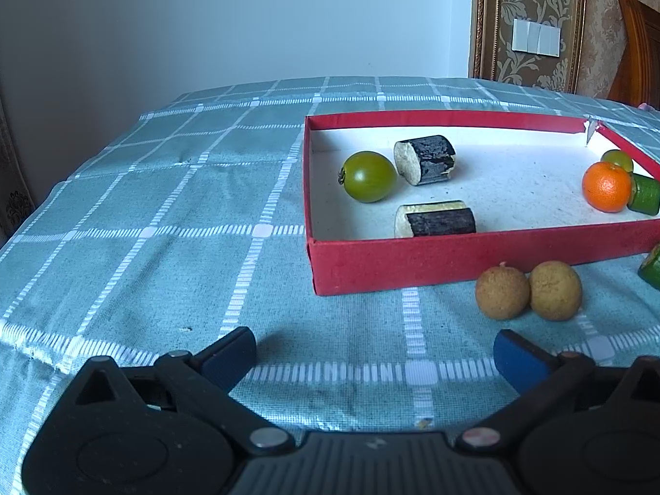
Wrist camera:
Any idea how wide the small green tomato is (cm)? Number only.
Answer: 3.4
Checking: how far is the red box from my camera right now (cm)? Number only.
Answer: 31.0
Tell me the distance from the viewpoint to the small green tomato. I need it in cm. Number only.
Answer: 22.0
